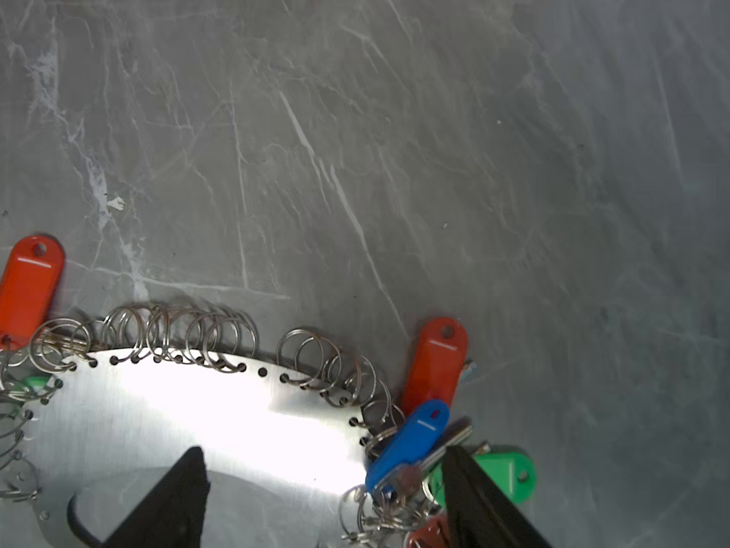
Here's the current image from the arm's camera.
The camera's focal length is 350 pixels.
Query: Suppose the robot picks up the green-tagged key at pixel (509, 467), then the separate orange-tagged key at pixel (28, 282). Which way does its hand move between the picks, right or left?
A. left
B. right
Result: A. left
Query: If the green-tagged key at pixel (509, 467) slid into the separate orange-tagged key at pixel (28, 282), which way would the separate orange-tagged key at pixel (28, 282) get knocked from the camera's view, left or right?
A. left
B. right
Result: A. left
